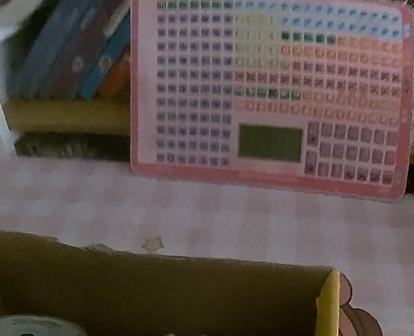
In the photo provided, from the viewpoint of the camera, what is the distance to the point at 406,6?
0.42 metres

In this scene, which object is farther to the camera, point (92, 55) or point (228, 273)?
point (92, 55)

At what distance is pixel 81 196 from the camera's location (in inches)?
18.80

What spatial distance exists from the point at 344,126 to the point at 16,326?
37.2 centimetres

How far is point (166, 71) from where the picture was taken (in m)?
0.48

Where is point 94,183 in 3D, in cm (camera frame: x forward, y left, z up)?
(49.7, 13.0, -1.7)

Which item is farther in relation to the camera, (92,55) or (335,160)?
(92,55)

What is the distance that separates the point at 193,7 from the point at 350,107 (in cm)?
20.0

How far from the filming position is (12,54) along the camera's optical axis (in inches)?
22.65

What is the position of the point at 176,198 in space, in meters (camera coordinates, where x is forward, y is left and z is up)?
(0.470, 0.033, -0.033)

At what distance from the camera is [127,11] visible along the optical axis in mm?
516

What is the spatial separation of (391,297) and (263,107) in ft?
0.77

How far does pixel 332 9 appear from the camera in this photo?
438 mm

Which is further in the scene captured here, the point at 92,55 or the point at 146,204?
the point at 92,55

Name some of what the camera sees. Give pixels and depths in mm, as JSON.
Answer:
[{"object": "cardboard box", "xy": [146, 282], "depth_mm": 254}, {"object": "pink button board", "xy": [268, 96], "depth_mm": 466}]

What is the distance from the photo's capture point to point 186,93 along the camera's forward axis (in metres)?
0.48

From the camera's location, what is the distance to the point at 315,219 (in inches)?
17.23

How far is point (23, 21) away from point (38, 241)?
0.44 meters
